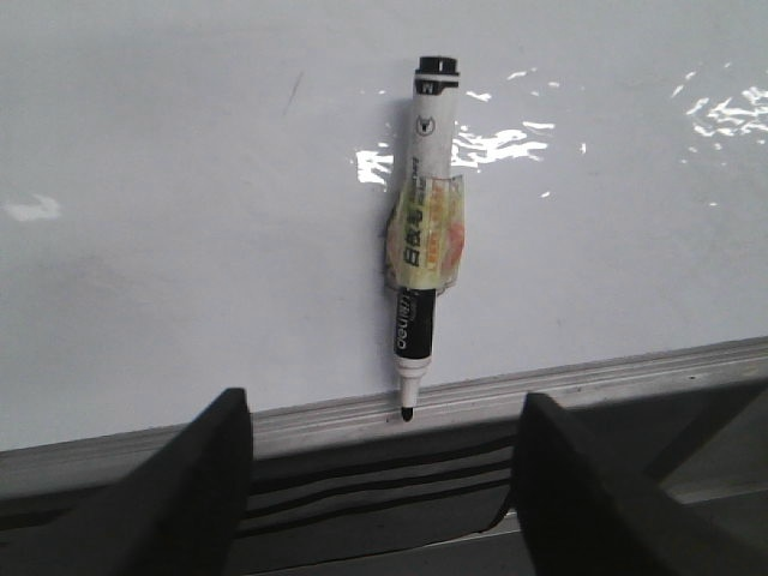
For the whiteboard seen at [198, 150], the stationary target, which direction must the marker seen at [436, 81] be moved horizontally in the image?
Left.
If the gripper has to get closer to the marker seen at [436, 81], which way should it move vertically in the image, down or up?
Up.
